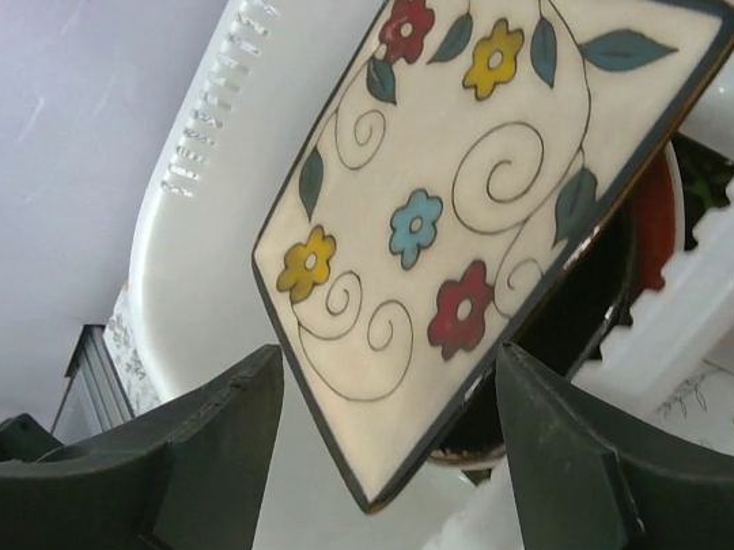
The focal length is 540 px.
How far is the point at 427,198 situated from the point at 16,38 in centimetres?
55.0

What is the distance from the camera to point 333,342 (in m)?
0.263

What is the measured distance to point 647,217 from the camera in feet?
0.683

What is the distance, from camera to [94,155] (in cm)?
66.9

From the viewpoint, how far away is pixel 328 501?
0.270 meters

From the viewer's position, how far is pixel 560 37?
19.9 centimetres

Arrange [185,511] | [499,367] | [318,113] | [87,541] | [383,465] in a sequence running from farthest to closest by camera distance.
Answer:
[318,113]
[383,465]
[499,367]
[185,511]
[87,541]

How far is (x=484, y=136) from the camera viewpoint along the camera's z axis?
0.729 ft

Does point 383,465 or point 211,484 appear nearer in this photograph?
point 211,484

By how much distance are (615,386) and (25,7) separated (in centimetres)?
66.7

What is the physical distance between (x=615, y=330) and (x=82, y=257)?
74.2cm

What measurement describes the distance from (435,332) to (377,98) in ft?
0.491

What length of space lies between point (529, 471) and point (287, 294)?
21.4cm

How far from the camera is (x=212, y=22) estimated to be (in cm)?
66.0

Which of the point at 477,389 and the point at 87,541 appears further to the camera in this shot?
the point at 477,389

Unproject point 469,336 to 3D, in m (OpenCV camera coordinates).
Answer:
(0.038, 0.022, 0.193)

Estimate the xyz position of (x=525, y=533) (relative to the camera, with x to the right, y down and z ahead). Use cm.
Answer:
(3.6, 5.9, 11.7)

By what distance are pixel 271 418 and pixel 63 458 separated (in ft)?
0.214

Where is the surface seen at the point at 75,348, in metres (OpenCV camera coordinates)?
(-0.426, 0.107, 0.795)

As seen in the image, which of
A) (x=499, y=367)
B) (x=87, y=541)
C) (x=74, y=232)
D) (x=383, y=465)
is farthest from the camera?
(x=74, y=232)

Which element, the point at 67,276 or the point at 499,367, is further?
the point at 67,276

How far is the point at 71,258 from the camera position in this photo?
719 mm

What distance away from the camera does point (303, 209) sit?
32.8 cm
